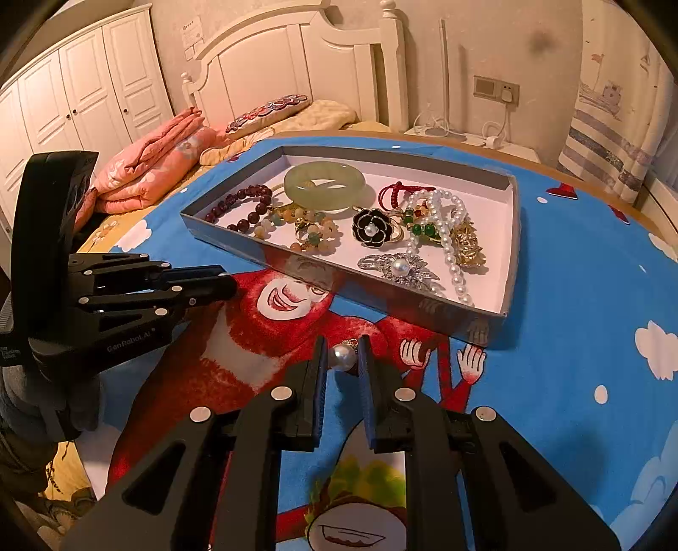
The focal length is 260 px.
Would a finger opening of 6.3 cm be too small for the black flower brooch at column 373, row 228? -> nope
How must the black flower brooch at column 373, row 228 translate in the camera frame (left/right, up/down, forward/back) to arrive where the silver brooch at column 401, row 268 is? -> right: 1.4 cm, down: 2.9 cm, back: 2.6 cm
